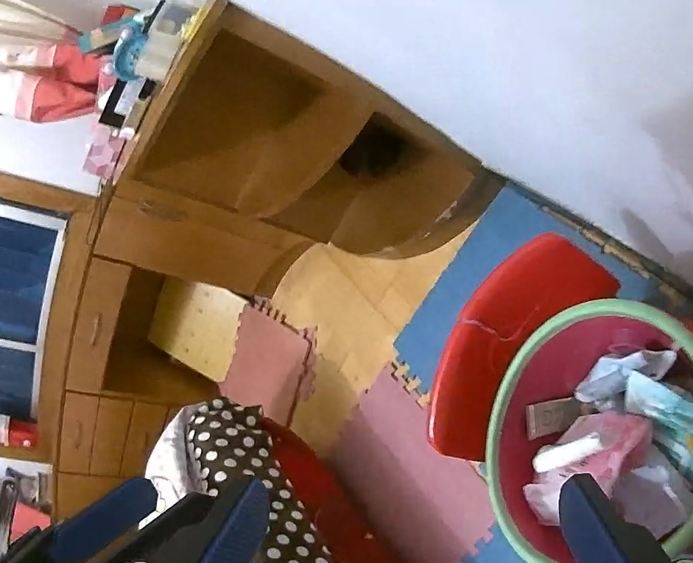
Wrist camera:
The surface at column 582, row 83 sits 26.6 centimeters from the camera.
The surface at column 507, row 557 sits 79.0 centimeters from the camera.
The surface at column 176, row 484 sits 92.5 centimeters from the camera.
